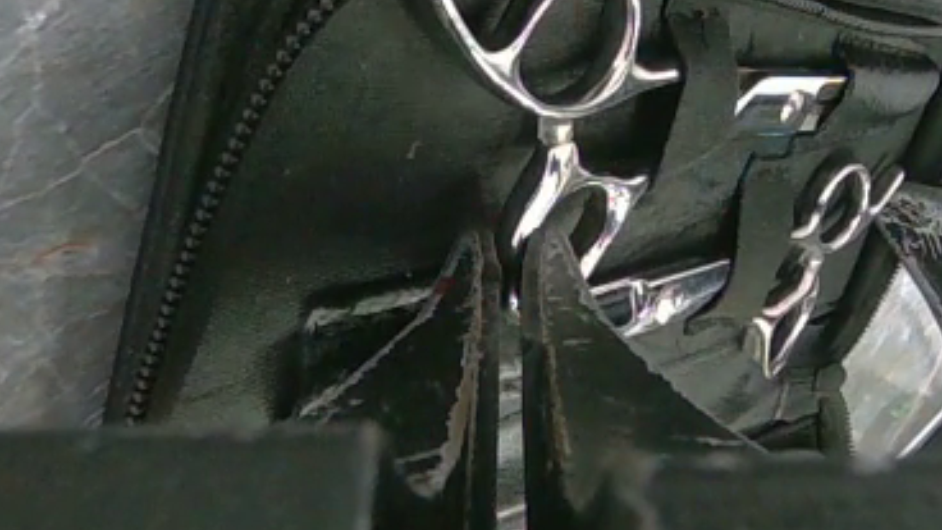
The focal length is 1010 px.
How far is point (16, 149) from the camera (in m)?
0.104
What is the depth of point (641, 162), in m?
0.176
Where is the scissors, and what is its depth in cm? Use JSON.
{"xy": [851, 198], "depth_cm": 24.2}
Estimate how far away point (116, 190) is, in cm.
11.4
